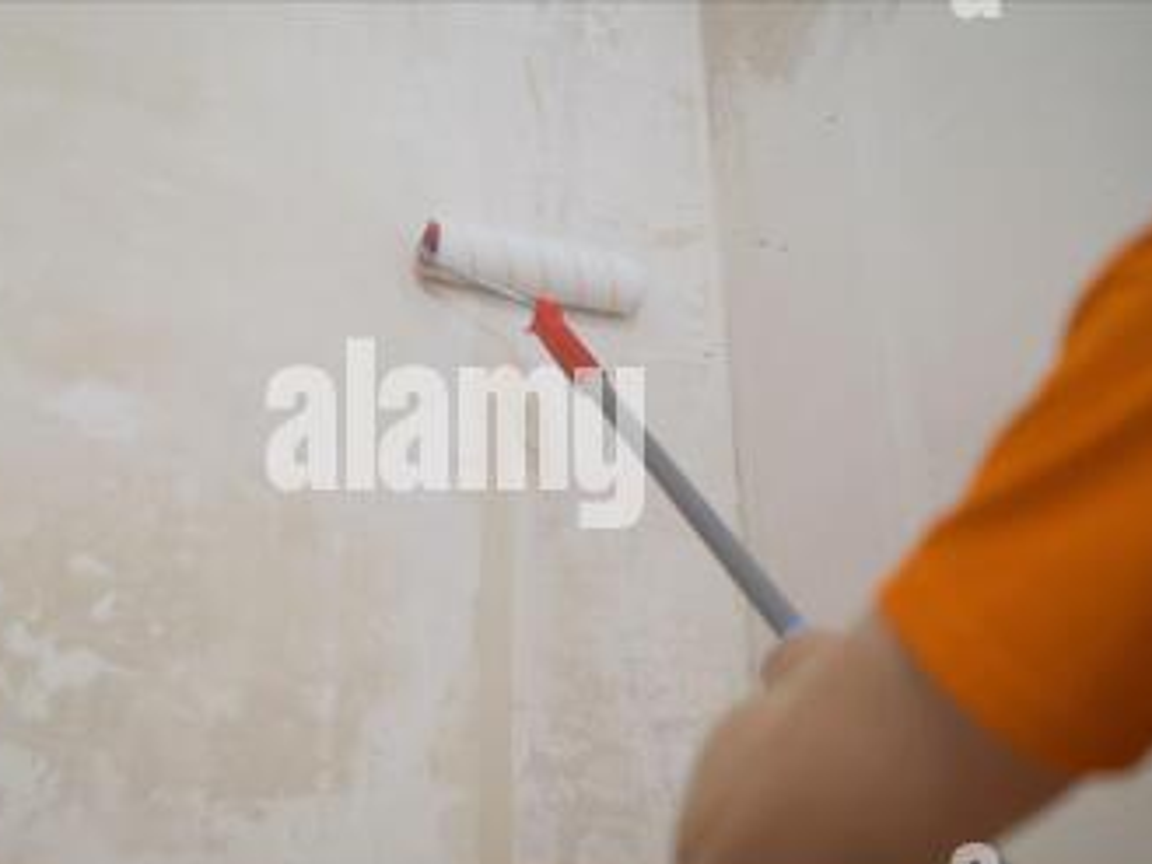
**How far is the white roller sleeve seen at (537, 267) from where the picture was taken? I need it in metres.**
1.251 m

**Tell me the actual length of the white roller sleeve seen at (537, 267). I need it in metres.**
0.241 m

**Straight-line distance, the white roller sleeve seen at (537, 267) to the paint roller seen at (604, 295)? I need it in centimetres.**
8.7 cm

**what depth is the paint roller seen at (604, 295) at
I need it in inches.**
50.7 in

